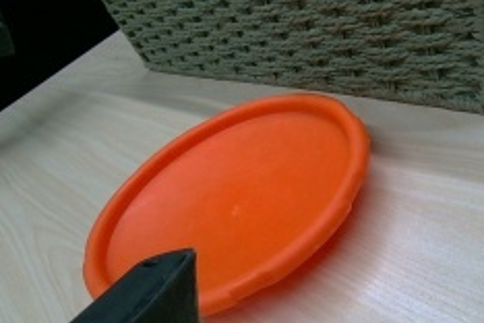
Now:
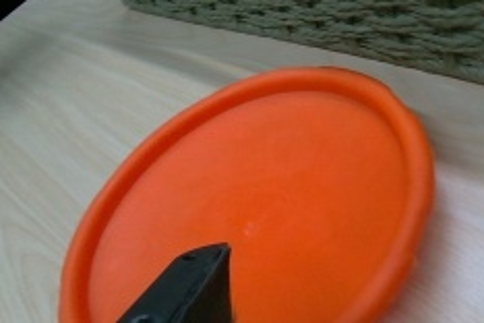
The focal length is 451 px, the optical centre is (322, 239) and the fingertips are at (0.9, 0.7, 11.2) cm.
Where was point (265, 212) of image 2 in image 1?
[249, 197]
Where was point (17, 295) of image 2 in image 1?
[44, 276]
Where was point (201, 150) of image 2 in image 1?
[200, 159]
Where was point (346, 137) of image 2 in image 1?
[311, 142]
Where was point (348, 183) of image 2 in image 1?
[311, 171]
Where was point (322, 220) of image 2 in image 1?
[291, 198]
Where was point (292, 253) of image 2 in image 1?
[267, 222]
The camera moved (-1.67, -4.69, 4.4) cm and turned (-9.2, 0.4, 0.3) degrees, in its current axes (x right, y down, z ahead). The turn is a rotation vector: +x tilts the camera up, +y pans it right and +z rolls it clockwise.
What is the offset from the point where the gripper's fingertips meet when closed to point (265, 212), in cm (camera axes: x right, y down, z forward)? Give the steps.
In image 1: (249, 197)
Lens distortion: small
With the camera's turn undone = (249, 197) rotated by (9.2, -0.4, -0.3) degrees = (243, 123)
Disparity in y = 123 - 212 = -89 px
Pixels from centre = 123 - 239 = -116 px
Depth = (focal length · move down - pixels from centre · move ahead) / disparity = (451 · (-4.69) - (-116) · 4.4) / (-89) = (-2115.19 - (-510.4)) / (-89) = -1604.79 / (-89) = 18.0 cm
Right of the camera = (x - centre x) · depth / focal length = (265 - 322) · 18.0 / 451 = -2.3 cm
Down from the camera = (y - centre y) · depth / focal length = (212 - 239) · 18.0 / 451 = -1.1 cm
From the fingertips = (right, down, depth) - fingertips = (-2.3, -1.1, 18.0) - (0.9, 0.7, 11.2) = (-3.2, -1.8, 6.8) cm
Between the fingers? no
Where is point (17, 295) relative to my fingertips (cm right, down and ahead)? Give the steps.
In image 1: (44, 276)
Lens distortion: small
With the camera's turn undone = (44, 276) rotated by (9.2, -0.4, -0.3) degrees = (40, 205)
Disparity in y = 205 - 295 = -90 px
Pixels from centre = 205 - 239 = -34 px
Depth = (focal length · move down - pixels from centre · move ahead) / disparity = (451 · (-4.69) - (-34) · 4.4) / (-90) = (-2115.19 - (-149.6)) / (-90) = -1965.59 / (-90) = 21.8 cm
Right of the camera = (x - centre x) · depth / focal length = (17 - 322) · 21.8 / 451 = -14.7 cm
Down from the camera = (y - centre y) · depth / focal length = (295 - 239) · 21.8 / 451 = 2.7 cm
From the fingertips = (right, down, depth) - fingertips = (-14.7, 2.7, 21.8) - (0.9, 0.7, 11.2) = (-15.6, 2.0, 10.6) cm
Between the fingers? no
